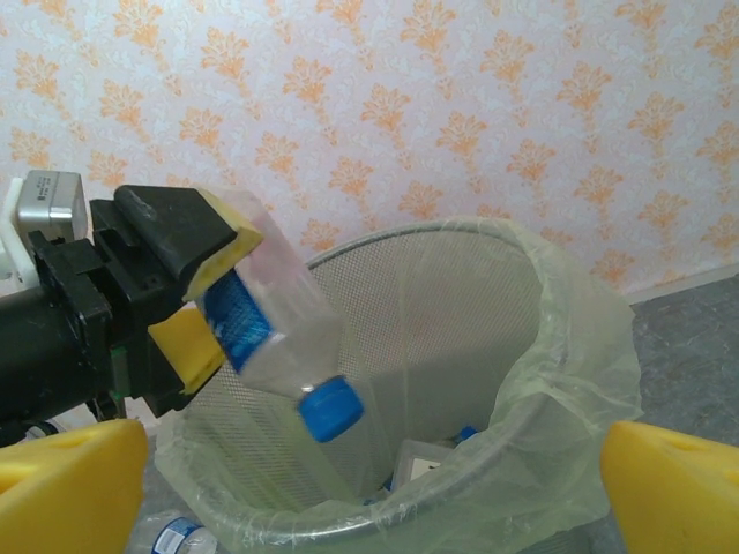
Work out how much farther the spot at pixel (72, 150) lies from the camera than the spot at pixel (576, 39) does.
Approx. 0.084m.
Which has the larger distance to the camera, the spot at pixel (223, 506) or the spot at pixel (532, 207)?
The spot at pixel (532, 207).
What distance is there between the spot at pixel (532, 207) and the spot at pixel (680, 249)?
Approx. 0.216m.
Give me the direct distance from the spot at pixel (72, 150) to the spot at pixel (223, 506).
Approx. 0.530m.
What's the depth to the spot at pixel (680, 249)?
Approx. 0.601m.
